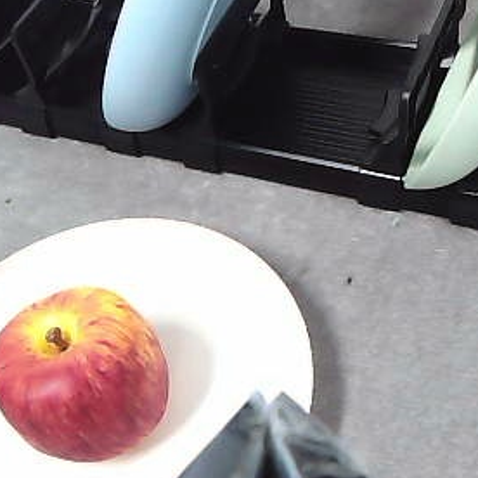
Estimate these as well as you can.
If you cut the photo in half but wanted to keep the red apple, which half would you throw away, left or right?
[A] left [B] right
B
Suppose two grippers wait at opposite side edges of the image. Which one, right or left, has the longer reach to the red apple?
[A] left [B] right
B
